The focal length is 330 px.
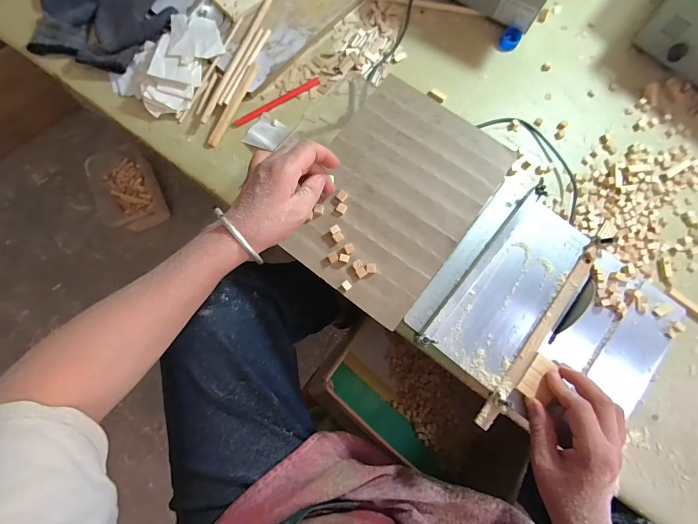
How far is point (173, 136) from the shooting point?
51.4 centimetres

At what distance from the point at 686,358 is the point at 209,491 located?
673mm

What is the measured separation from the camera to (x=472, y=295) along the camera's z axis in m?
0.389

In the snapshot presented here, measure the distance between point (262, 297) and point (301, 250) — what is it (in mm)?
111

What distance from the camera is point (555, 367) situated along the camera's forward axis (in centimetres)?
36.7

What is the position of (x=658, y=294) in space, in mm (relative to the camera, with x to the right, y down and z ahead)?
(377, 40, 399)

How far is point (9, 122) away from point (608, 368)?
173.4 cm

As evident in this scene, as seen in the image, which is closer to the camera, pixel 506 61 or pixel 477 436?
pixel 506 61

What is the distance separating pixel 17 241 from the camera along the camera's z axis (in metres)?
1.152

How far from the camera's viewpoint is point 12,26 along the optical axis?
517mm

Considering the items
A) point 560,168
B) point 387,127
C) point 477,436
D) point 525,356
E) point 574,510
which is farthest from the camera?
point 477,436

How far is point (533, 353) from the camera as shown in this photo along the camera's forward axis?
372mm

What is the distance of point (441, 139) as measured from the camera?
1.389 ft

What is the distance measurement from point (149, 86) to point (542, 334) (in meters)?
0.643

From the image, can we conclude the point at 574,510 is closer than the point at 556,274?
Yes

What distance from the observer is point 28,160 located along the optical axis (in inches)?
46.25

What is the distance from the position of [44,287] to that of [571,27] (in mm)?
1664

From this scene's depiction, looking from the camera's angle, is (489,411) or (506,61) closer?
(489,411)

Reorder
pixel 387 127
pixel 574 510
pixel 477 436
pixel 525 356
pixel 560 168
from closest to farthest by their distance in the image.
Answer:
pixel 574 510 → pixel 525 356 → pixel 387 127 → pixel 560 168 → pixel 477 436

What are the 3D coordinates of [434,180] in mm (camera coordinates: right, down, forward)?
(106, -101, 410)

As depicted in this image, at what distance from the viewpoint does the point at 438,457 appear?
0.680 metres

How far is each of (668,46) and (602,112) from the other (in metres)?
0.154

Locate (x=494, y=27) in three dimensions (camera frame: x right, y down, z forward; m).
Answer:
(0.253, -0.406, 0.570)
